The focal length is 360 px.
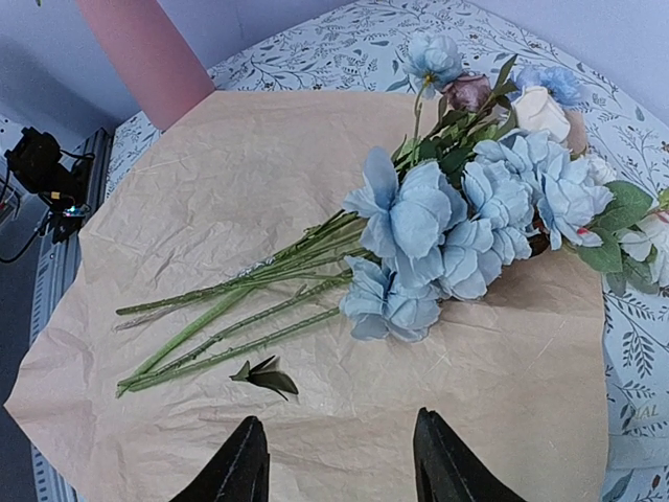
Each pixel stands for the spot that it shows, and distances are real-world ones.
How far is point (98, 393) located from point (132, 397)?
0.054m

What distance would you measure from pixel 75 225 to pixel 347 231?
44.8cm

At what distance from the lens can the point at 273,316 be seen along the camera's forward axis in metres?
0.287

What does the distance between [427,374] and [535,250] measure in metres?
0.116

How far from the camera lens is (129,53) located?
1.253 feet

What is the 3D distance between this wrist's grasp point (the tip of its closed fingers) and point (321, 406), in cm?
15.2

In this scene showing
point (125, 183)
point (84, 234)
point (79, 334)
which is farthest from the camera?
point (125, 183)

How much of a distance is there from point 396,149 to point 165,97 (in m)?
0.350

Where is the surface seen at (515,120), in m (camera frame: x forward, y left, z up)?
(0.226, -0.131, 0.094)

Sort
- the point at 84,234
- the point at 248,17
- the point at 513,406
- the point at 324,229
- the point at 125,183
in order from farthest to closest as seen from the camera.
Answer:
the point at 248,17 > the point at 125,183 > the point at 84,234 > the point at 324,229 > the point at 513,406

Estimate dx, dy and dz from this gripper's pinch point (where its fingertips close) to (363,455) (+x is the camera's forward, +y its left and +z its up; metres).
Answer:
(0.090, -0.014, -0.068)

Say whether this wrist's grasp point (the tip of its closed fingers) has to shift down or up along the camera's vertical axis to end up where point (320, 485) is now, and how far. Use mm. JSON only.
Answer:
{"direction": "down", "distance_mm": 76}

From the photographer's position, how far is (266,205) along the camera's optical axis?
35.5 cm

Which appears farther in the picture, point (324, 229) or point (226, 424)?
point (324, 229)

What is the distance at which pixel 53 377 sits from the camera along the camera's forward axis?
0.981 feet

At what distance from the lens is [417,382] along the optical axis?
0.750ft

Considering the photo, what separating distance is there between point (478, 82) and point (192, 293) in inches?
12.64

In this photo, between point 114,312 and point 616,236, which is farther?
point 114,312

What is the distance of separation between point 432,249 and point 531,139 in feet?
0.346

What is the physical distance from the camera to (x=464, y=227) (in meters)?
0.204

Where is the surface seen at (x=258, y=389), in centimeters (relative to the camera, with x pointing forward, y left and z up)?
(25.4, 6.0, -10.7)

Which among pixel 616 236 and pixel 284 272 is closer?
pixel 616 236

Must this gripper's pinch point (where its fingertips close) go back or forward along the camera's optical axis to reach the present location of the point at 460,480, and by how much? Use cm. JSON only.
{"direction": "back", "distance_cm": 3.5}

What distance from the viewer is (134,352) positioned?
0.308m

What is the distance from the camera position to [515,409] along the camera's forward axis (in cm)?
18.7

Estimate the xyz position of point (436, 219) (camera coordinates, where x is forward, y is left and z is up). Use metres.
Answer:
(0.186, -0.053, 0.016)

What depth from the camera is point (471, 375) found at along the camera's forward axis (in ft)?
0.720
